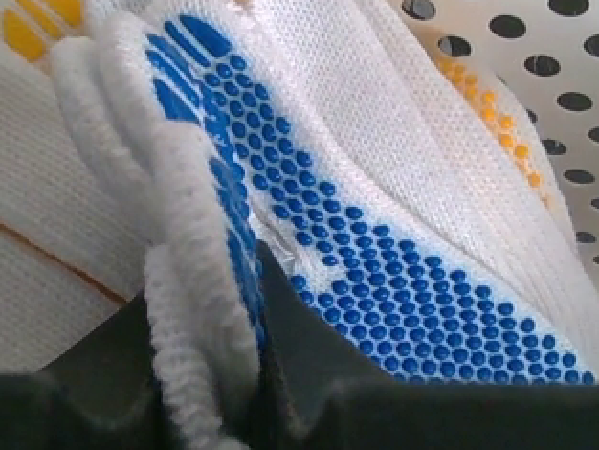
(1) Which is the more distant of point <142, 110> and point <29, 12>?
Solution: Point <29, 12>.
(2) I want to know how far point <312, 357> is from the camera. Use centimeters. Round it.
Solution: 9 cm.
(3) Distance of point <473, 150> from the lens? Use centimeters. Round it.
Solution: 16 cm.
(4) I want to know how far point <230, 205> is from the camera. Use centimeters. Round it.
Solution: 11 cm.
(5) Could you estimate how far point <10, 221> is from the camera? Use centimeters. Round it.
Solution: 12 cm.
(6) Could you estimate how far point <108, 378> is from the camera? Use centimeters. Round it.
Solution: 8 cm.
